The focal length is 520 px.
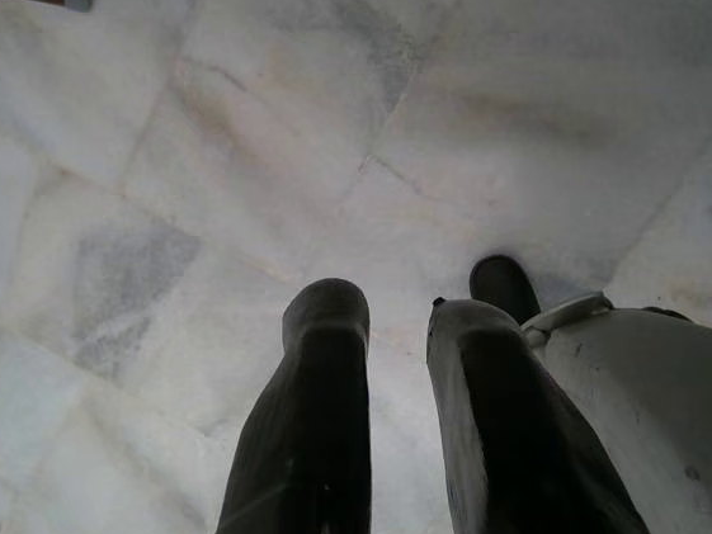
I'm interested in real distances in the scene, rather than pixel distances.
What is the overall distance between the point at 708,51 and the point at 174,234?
669 mm

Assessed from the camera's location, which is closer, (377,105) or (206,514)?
(377,105)

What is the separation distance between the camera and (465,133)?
24.20 inches

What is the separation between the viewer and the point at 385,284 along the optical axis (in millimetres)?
651

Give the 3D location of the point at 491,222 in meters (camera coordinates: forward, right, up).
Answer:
(0.621, 0.162, 0.053)

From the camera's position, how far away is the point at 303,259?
0.664 metres

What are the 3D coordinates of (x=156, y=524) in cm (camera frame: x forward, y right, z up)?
(76.2, -29.2, -37.8)

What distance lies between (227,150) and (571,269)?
17.70 inches

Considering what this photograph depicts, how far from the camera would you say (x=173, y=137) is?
0.675 meters

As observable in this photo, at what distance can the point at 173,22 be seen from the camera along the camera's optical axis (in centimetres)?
65.9

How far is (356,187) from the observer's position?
0.642 meters

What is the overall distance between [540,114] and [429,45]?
0.505ft

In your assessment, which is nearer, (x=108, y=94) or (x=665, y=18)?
(x=665, y=18)

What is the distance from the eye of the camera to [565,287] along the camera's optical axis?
0.616m

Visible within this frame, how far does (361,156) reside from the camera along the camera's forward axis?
0.638 metres

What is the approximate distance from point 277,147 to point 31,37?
383mm

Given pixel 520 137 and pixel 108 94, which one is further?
pixel 108 94

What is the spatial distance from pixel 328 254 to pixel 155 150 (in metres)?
0.270

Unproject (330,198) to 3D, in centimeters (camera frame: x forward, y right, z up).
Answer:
(64.9, -3.2, 8.6)

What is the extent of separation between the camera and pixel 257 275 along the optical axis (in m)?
0.678

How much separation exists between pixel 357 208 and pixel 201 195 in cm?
20.8
